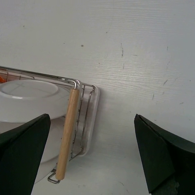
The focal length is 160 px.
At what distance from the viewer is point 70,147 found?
0.834 feet

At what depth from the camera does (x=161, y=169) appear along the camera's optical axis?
3.43 inches

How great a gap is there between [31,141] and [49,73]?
14.78 inches

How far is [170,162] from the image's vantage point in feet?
0.253

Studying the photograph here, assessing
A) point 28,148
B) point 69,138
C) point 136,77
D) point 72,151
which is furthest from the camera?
point 136,77

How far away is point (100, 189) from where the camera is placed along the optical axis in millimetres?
410

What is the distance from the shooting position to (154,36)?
0.379m

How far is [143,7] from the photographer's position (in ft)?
1.271

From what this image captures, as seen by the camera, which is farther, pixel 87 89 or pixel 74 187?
pixel 74 187

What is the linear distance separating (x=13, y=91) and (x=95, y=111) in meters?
0.189

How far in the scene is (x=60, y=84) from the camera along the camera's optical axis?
0.391 meters

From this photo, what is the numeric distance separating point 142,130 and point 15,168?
9.0 centimetres

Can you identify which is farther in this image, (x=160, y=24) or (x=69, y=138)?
(x=160, y=24)

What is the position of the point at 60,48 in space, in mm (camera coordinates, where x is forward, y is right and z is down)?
(451, -104, -139)

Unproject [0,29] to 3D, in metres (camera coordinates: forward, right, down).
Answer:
(0.514, -0.311, -0.221)

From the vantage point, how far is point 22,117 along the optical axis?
0.240m

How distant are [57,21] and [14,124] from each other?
0.313 meters
